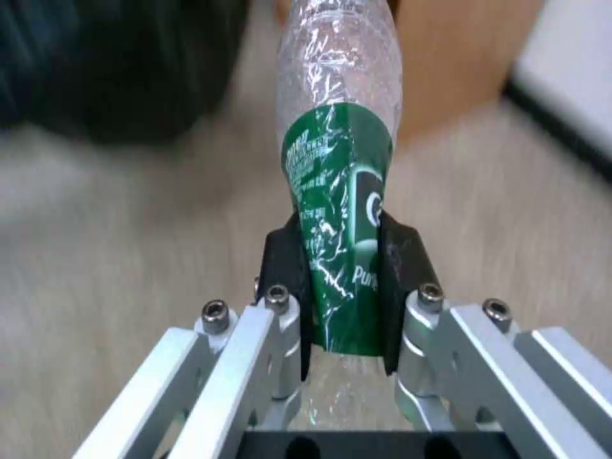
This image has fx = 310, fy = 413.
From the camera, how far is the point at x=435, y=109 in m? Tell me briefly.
About 0.552 m from the camera.
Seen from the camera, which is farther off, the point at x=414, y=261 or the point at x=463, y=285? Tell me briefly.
The point at x=463, y=285 is the farther one.
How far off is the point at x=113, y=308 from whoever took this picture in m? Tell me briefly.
It's about 0.346 m away.
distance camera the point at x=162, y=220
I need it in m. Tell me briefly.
Its depth is about 0.408 m.
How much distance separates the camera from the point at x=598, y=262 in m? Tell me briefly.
The camera is 0.416 m from the point at x=598, y=262.
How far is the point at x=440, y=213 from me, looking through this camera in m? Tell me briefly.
About 0.442 m.
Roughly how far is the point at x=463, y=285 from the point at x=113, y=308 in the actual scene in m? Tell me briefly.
They're about 0.415 m apart.
